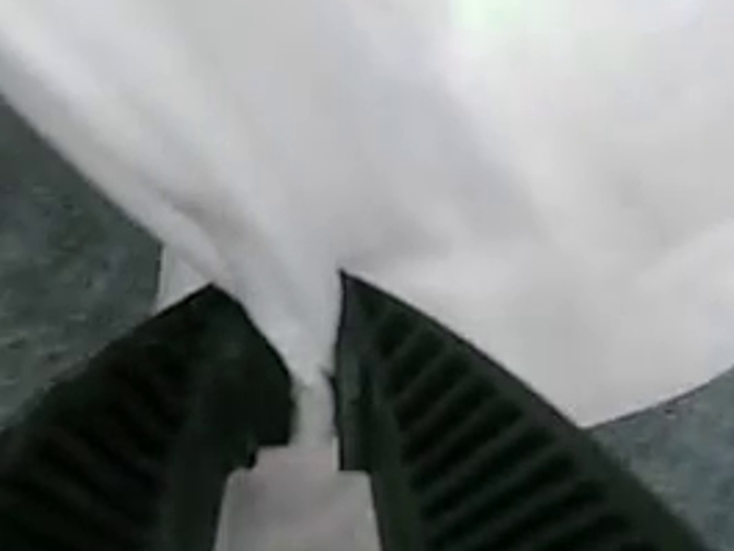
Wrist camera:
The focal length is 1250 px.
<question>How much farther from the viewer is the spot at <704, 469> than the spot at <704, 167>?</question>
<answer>The gap is 0.047 m.</answer>
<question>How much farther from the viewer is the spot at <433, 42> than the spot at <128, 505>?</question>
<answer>The gap is 0.050 m.</answer>
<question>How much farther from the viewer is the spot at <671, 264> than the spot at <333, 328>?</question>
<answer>The gap is 0.033 m.</answer>
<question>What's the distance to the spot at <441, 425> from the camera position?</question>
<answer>0.112 m or so.</answer>
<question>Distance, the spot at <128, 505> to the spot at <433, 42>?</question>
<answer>Approximately 0.073 m.</answer>
